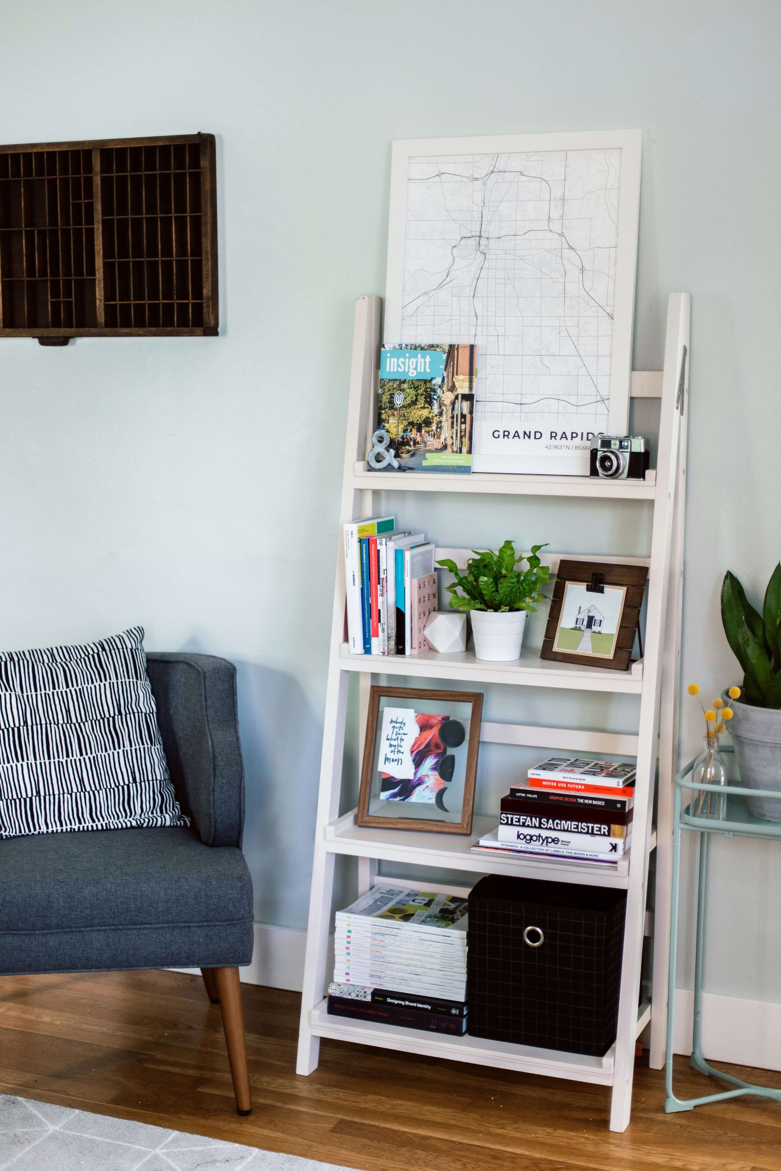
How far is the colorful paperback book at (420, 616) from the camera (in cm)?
225.6
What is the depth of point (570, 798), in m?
2.076
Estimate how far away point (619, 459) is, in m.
2.107
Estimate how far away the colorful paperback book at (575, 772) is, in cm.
210.7
